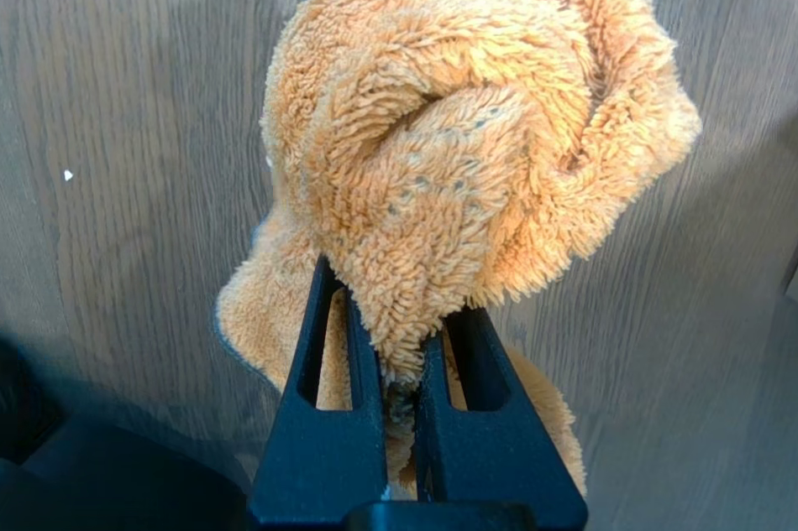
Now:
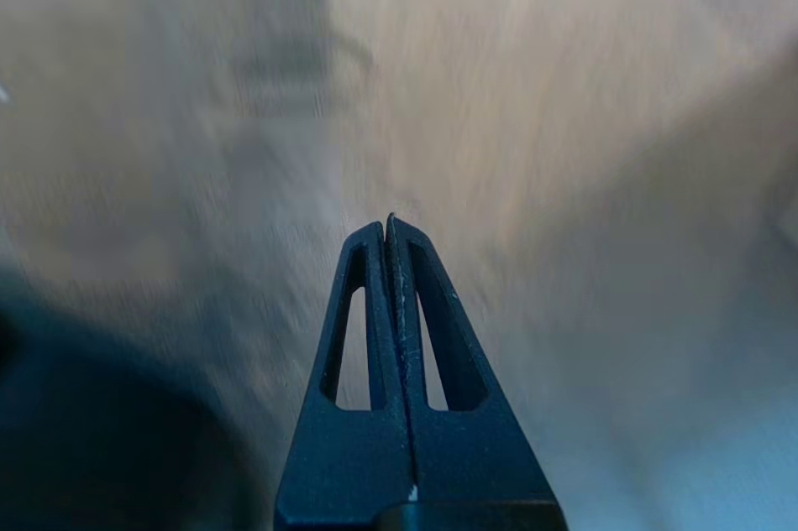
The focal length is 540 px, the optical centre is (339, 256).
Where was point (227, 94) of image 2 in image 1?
[270, 185]
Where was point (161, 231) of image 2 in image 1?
[204, 311]
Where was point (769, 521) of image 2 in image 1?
out of view
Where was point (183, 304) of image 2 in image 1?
[220, 384]
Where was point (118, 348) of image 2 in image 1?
[154, 431]
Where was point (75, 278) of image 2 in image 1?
[121, 358]
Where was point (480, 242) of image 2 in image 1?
[504, 320]
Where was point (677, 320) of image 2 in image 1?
[713, 402]
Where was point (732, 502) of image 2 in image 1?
out of view
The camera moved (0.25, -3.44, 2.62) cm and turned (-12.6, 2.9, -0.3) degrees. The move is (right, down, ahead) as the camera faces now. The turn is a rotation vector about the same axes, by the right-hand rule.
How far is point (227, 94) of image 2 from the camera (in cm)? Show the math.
In image 1: (270, 185)
Lens distortion: small
Corrected for the turn = (270, 185) rotated by (12.6, -2.9, 0.3) degrees = (238, 57)
Disparity in y = 57 - 94 = -37 px
Pixels from centre = 57 - 256 = -199 px
Depth = (focal length × move down - pixels from centre × move ahead) / disparity = (540 × (-3.44) - (-199) × 2.62) / (-37) = (-1857.6 - (-521.38)) / (-37) = -1336.22 / (-37) = 36.1 cm
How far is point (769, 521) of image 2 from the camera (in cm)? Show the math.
In image 1: out of view, so can't triangulate
Estimated depth ≈ 72.3 cm
